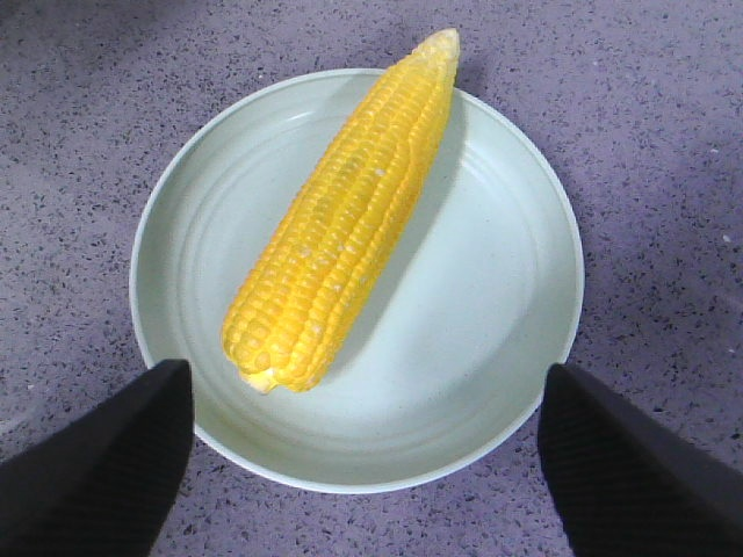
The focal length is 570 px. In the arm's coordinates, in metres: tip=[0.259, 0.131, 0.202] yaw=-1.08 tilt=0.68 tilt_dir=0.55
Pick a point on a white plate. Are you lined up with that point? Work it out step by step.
White plate: at (434, 377)
Going straight down, the gripper lands at: (375, 421)
Gap right in the image ≈ 0.025 m
Gap up in the image ≈ 0.019 m
Image right, in the arm's axes = (cos(yaw), sin(yaw)) = (cos(-1.08), sin(-1.08)) = (0.471, -0.882)
Image up, in the arm's axes = (-sin(yaw), cos(yaw)) = (0.882, 0.471)
Move = gap right × image right + gap up × image up = 0.025 × (0.471, -0.882) + 0.019 × (0.882, 0.471) = (0.029, -0.013) m
Goal = tip + move = (0.259, 0.131) + (0.029, -0.013) = (0.288, 0.118) m
Distance to move = √(0.029² + (-0.013)²) = 0.032 m
Lined up (within 0.02 m)? 0.032 ≥ 0.02, so no
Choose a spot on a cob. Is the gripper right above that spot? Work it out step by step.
Cob: at (295, 308)
Going straight down, the gripper lands at: (375, 421)
Gap right in the image ≈ -0.031 m
Gap up in the image ≈ 0.040 m
Image right, in the arm's axes = (cos(yaw), sin(yaw)) = (cos(-1.08), sin(-1.08)) = (0.471, -0.882)
Image up, in the arm's axes = (-sin(yaw), cos(yaw)) = (0.882, 0.471)
Move = gap right × image right + gap up × image up = -0.031 × (0.471, -0.882) + 0.040 × (0.882, 0.471) = (0.021, 0.046) m
Goal = tip + move = (0.259, 0.131) + (0.021, 0.046) = (0.280, 0.177) m
Distance to move = √(0.021² + 0.046²) = 0.051 m
Lined up (within 0.02 m)? 0.051 ≥ 0.02, so no
